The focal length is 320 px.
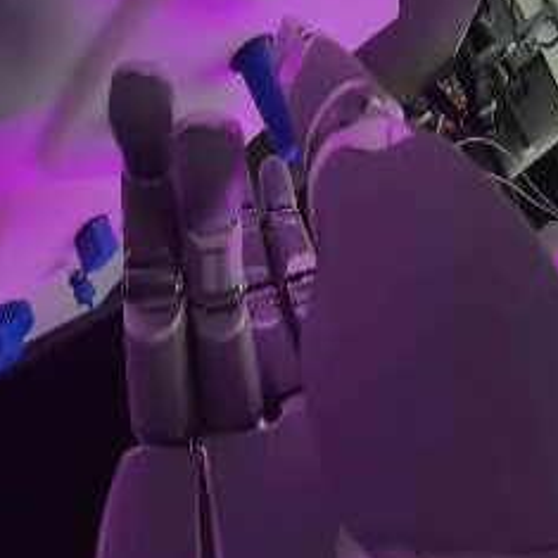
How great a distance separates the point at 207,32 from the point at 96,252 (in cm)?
11.3

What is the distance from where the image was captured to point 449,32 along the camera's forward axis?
0.296 meters

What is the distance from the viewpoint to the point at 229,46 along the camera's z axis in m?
0.118

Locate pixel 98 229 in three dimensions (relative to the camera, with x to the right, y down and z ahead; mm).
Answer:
(-99, -17, 165)

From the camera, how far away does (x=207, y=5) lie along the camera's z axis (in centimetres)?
9.2

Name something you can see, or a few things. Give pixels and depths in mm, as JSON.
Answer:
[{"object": "small blue peg", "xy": [257, 79], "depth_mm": 121}]

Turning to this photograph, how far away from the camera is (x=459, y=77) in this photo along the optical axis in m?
0.463

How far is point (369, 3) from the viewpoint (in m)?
0.153

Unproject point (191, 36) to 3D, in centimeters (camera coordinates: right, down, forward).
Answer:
(-3.5, -6.6, 10.1)

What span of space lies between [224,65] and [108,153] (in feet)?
0.196

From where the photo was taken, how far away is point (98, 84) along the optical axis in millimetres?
93

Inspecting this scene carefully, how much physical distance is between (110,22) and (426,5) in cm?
23.5

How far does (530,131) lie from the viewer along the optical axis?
1055 mm

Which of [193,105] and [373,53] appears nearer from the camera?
[193,105]

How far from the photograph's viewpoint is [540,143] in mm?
1045
